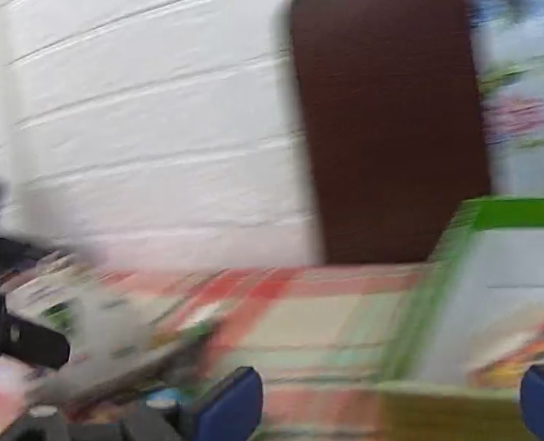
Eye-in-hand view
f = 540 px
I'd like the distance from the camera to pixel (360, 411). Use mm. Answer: Around 262 mm.
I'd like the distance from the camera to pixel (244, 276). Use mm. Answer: Around 494 mm.
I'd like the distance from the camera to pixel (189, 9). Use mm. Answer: Around 478 mm.
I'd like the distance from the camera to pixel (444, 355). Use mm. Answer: Around 255 mm.
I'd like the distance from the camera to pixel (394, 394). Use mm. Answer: Around 169 mm.
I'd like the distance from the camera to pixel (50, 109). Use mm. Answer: Around 579 mm.
